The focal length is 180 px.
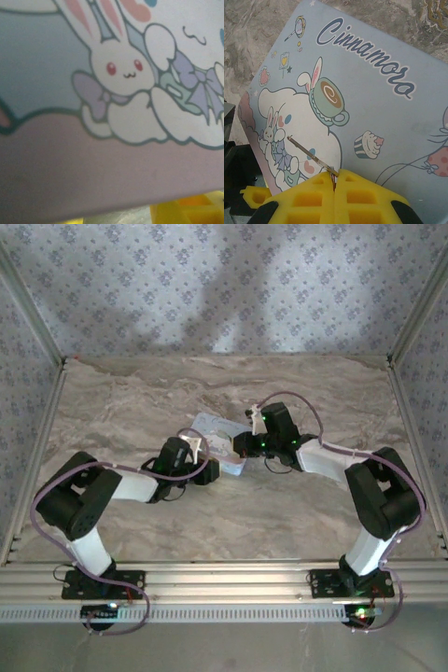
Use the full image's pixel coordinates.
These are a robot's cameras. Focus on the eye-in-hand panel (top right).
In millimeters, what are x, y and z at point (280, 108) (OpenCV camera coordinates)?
(-43, -2, 139)

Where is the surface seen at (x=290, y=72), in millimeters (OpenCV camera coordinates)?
(-36, -30, 141)

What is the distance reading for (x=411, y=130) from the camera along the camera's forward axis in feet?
0.27

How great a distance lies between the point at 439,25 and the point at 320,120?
137 mm

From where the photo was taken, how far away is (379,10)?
0.652 ft

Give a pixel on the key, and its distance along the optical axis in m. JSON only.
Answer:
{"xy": [309, 153], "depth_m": 0.112}

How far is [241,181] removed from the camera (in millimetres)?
166

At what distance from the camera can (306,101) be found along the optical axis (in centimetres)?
12.4

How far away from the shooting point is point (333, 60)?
0.12m

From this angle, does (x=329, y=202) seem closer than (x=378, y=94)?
Yes

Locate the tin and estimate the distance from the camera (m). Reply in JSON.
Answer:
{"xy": [378, 107], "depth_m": 0.093}

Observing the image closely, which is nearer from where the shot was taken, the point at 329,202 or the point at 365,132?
the point at 329,202

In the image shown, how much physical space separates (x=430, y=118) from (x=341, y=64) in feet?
0.19

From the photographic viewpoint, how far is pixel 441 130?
7.6 cm

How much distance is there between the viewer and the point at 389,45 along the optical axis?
9.9 centimetres

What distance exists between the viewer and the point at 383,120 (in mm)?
90

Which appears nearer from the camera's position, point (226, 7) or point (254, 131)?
point (254, 131)

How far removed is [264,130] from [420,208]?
0.12 meters

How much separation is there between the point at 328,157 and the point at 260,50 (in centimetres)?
30.1
